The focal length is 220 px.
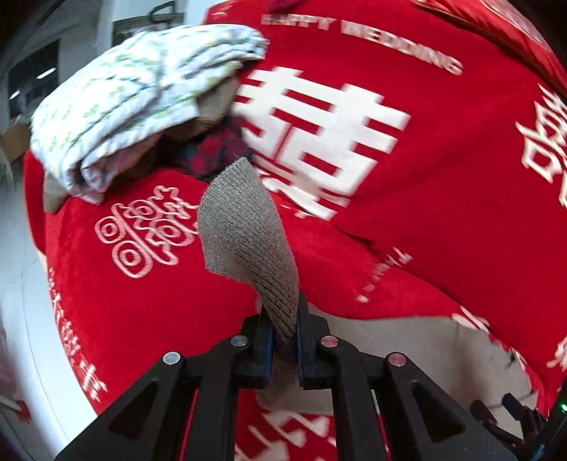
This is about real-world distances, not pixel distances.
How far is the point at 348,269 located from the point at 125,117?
450 millimetres

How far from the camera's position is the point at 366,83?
300 millimetres

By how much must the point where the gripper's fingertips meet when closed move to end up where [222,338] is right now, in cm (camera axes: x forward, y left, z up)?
(9.5, 7.2, -7.5)

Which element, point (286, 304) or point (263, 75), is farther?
point (263, 75)

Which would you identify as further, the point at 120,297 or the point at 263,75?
the point at 263,75

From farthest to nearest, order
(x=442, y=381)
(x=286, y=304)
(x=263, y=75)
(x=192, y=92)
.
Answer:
(x=263, y=75), (x=192, y=92), (x=442, y=381), (x=286, y=304)

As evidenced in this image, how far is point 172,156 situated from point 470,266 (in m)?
0.624

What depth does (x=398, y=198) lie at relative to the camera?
1.093 feet

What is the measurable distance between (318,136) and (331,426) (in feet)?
1.444

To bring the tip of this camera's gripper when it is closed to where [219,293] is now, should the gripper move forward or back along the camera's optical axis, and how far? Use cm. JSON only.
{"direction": "forward", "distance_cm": 13.0}

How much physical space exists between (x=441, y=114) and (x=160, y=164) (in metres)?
0.563

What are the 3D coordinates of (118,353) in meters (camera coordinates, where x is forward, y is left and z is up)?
(0.173, 0.192, -0.128)

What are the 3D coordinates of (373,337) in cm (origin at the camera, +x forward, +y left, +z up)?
(26.2, -12.0, -13.0)

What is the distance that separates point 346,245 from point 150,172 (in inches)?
17.03

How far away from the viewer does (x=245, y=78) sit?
409 mm

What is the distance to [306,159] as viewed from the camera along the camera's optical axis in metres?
0.395

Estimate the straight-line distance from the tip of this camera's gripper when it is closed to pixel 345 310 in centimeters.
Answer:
20.5

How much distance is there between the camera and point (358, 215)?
1.250ft

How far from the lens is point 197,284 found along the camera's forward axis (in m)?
0.260

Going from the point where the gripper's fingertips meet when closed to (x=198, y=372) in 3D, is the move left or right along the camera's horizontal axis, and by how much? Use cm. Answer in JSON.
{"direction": "left", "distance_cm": 3.1}

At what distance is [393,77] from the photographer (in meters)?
0.274

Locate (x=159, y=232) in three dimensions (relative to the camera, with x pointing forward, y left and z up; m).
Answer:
(0.298, 0.195, 0.015)

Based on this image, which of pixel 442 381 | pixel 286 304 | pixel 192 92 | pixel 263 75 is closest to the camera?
pixel 286 304

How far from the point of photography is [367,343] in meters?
0.256

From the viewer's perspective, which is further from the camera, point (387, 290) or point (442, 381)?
point (387, 290)

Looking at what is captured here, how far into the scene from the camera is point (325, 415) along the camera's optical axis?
0.181m

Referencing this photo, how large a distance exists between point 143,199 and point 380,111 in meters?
0.451
